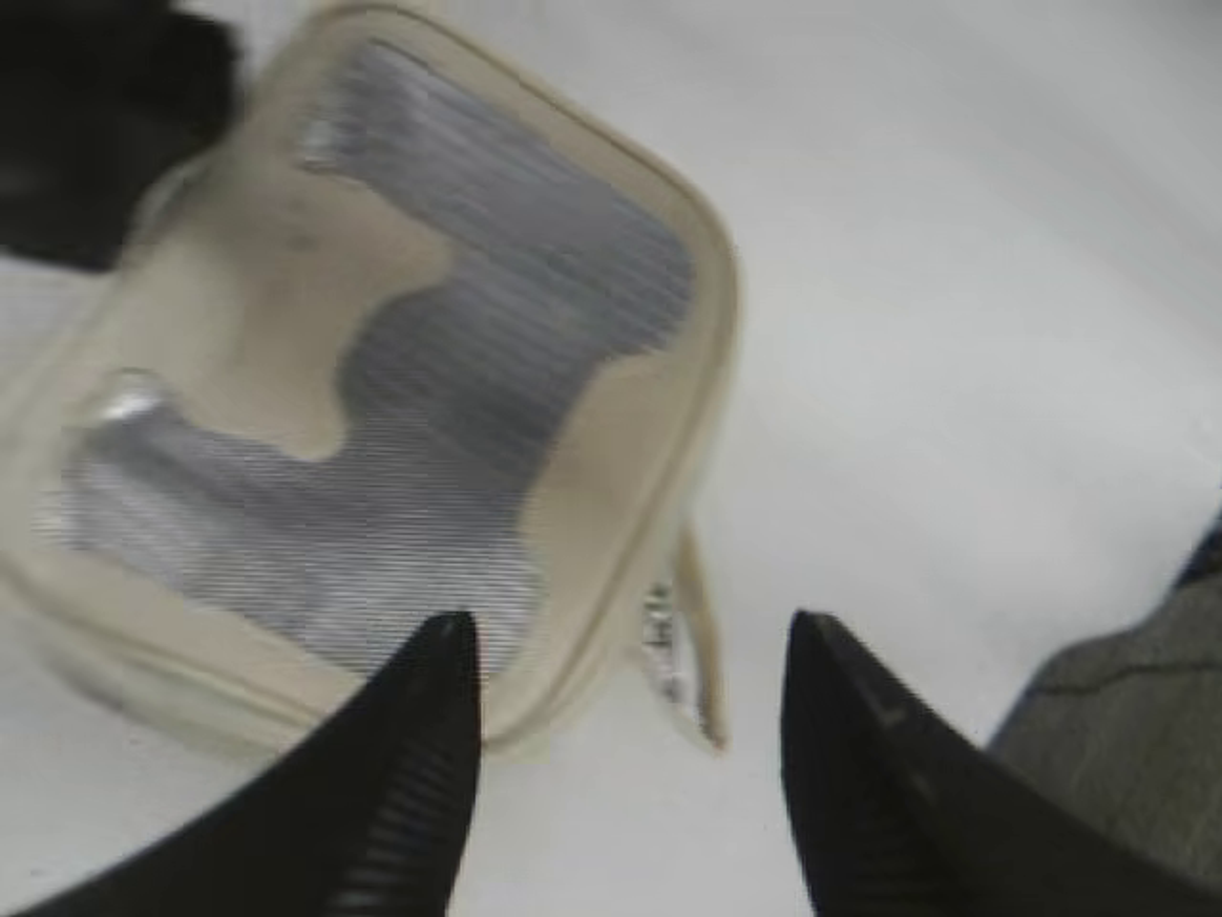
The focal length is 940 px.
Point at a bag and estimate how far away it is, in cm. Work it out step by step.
Location: (382, 423)
Edge pixels: (20, 380), (722, 380)
Apparent size = 722 − 20 = 702 px
Physical size ≈ 16.8 cm
Depth = focal length × physical size / apparent size = 940 × 16.8 / 702 = 22.5 cm
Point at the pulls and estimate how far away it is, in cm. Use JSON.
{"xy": [661, 631], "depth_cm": 36.3}
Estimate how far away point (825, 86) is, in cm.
45.8
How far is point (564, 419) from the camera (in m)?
0.235
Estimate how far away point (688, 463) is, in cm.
23.8
